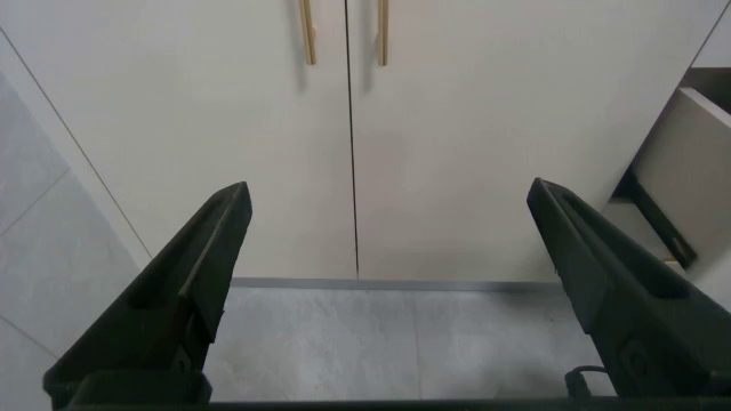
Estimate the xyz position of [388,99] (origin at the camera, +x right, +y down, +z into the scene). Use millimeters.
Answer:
(29, -128, 438)

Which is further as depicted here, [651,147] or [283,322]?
[283,322]

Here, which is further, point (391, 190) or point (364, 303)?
point (364, 303)

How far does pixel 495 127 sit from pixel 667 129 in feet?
0.677

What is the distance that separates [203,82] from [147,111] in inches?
3.48

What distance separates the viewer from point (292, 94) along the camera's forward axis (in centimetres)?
43.6

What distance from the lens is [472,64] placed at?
405 mm

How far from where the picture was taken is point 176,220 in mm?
596

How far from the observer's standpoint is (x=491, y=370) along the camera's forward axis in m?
0.687

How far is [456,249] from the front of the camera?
24.78 inches

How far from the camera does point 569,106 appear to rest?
43.8 cm

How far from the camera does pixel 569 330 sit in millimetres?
731

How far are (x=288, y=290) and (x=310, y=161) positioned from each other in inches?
15.83

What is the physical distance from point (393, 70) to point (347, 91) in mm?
58

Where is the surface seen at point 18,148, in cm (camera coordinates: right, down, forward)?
(-41.5, -7.3, 45.1)

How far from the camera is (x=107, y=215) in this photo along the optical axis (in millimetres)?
590

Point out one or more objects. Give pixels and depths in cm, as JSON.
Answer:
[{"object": "cabinet doors", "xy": [457, 136], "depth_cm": 47.1}]

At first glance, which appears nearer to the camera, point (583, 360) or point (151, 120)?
point (151, 120)
